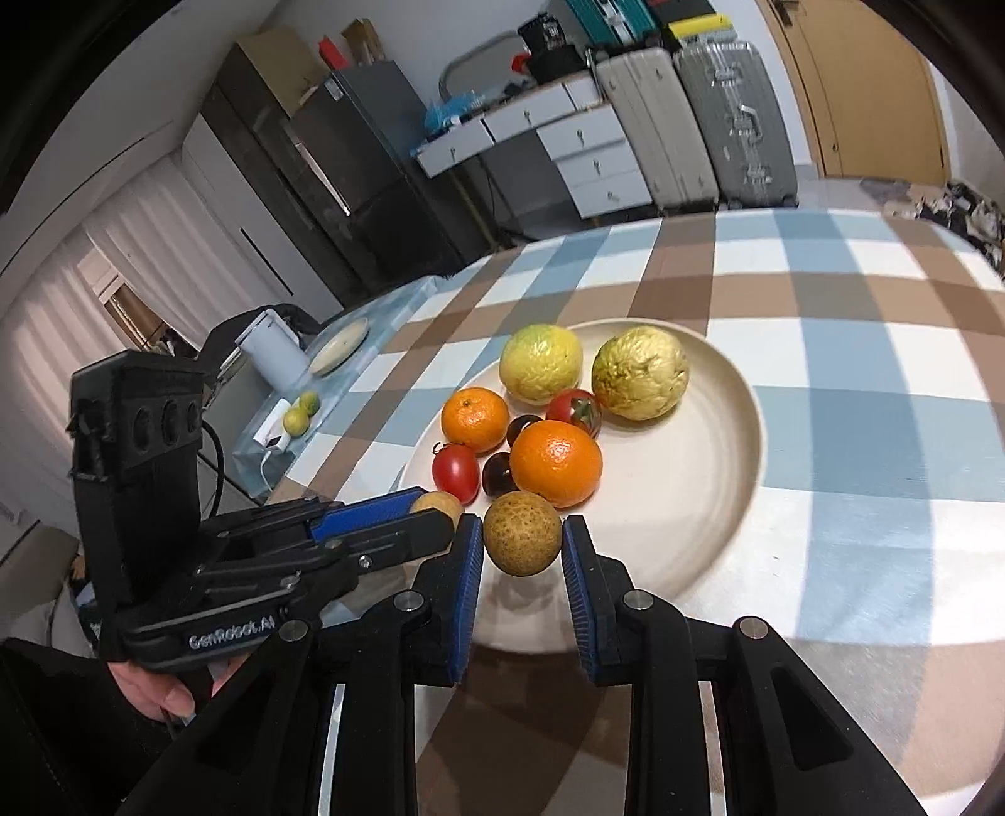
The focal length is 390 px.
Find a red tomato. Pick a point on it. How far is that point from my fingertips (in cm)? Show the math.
Where the fingertips would meet: pixel (523, 540), depth: about 12.9 cm
Red tomato: pixel (573, 406), depth: about 19.2 cm
Ahead = object depth - fingertip depth = 19.2 - 12.9 = 6.3 cm
Right of the fingertips: about 2.6 cm
Down from the fingertips: about -5.0 cm
Distance = sqrt(ahead^2 + right^2 + down^2) = sqrt(6.3^2 + 2.6^2 + (-5.0)^2) = 8.5 cm
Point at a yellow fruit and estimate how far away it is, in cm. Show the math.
Position in the image: (542, 358)
Opposite edges: (500, 362), (581, 367)
Apparent size = sqrt((581 - 500)^2 + (367 - 362)^2) = 81 px
True size: about 4.9 cm
Distance from the camera = focal length * true size / apparent size = 390 * 4.9 / 81 = 23.6 cm
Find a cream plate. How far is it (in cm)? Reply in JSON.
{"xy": [682, 477], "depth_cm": 16.9}
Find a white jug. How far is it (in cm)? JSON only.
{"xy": [267, 341], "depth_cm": 91.1}
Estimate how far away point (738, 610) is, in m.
0.121
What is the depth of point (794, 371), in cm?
17.6
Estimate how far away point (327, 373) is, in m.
0.847
